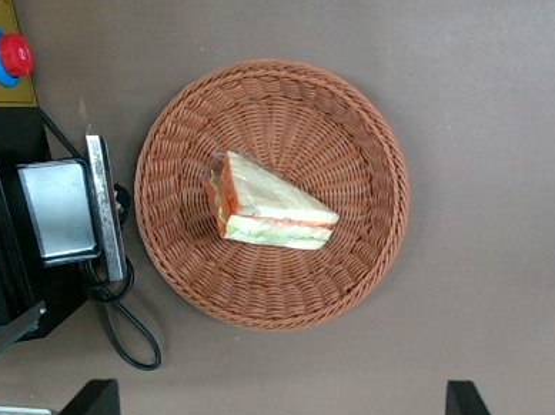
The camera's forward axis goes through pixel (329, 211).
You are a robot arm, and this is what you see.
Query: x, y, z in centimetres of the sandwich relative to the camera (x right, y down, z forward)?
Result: [-6.5, -0.1, 52.8]
